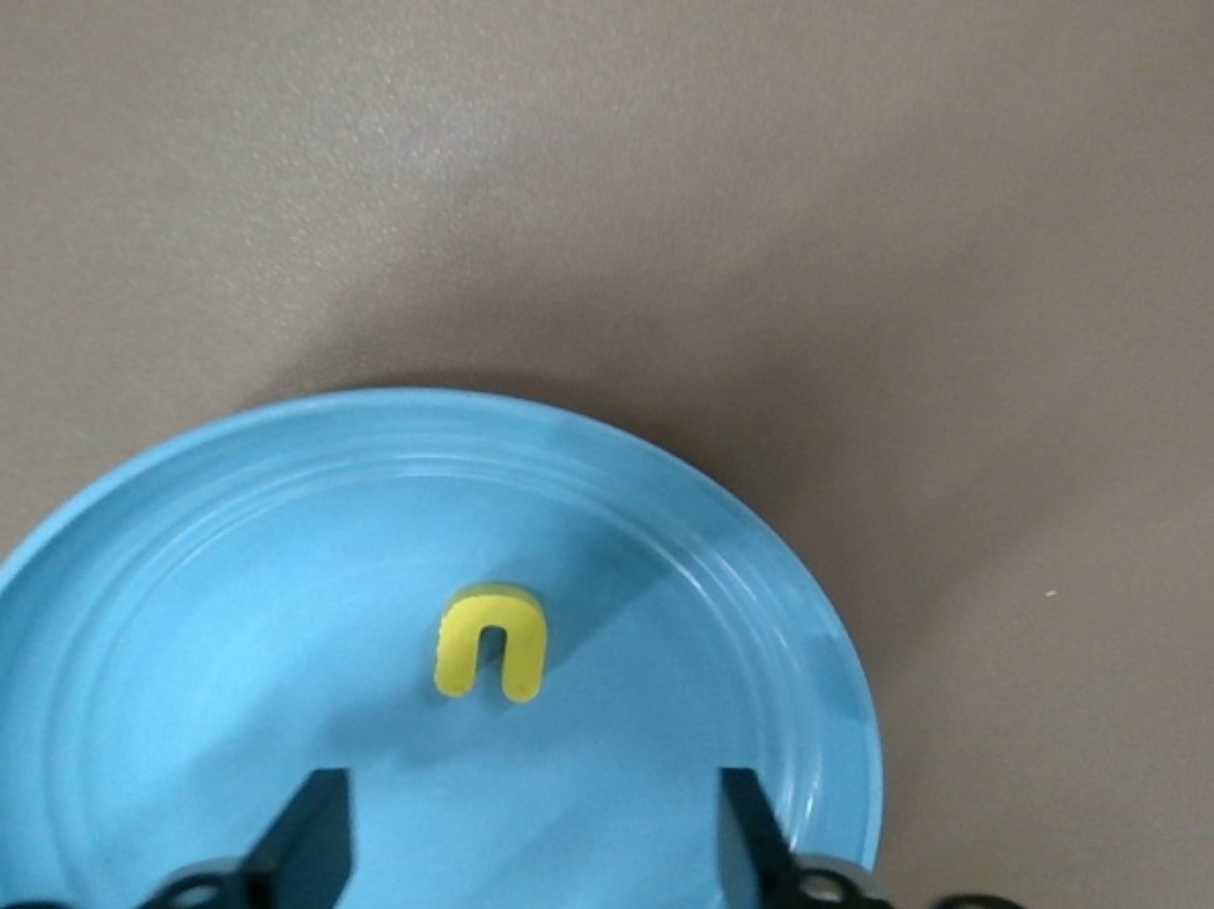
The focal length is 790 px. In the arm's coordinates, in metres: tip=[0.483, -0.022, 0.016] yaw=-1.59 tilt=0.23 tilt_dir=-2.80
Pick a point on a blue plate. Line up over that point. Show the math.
Blue plate: at (213, 632)
Where the gripper would land: (532, 741)
Gap right in the image ~ -0.068 m
Gap up in the image ~ 0.032 m
Image right, in the arm's axes = (cos(yaw), sin(yaw)) = (cos(-1.59), sin(-1.59)) = (-0.019, -1.000)
Image up, in the arm's axes = (-sin(yaw), cos(yaw)) = (1.000, -0.019)
Move = gap right * image right + gap up * image up = -0.068 * (-0.019, -1.000) + 0.032 * (1.000, -0.019) = (0.033, 0.067) m
Goal = tip + move = (0.483, -0.022) + (0.033, 0.067) = (0.516, 0.045) m
Distance to move = sqrt(0.033**2 + 0.067**2) = 0.075 m
Lined up before the move (within 0.02 m)? 0.075 >= 0.02, so no
